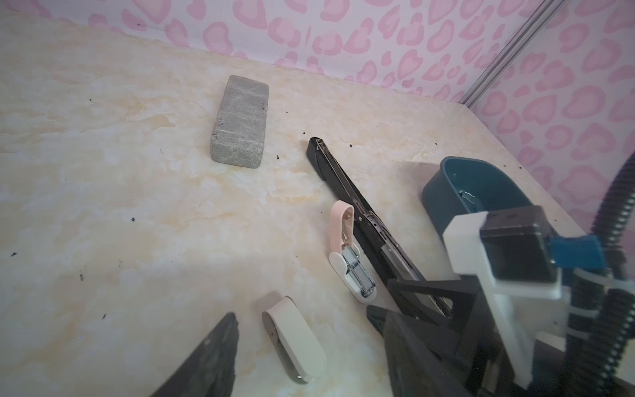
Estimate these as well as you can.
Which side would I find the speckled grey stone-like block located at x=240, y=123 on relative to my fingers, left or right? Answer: left
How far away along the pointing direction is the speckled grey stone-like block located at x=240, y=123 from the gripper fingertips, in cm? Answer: roughly 25.5 cm
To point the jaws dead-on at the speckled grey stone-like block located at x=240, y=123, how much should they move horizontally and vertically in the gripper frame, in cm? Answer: 9.0 cm left; 3.6 cm up
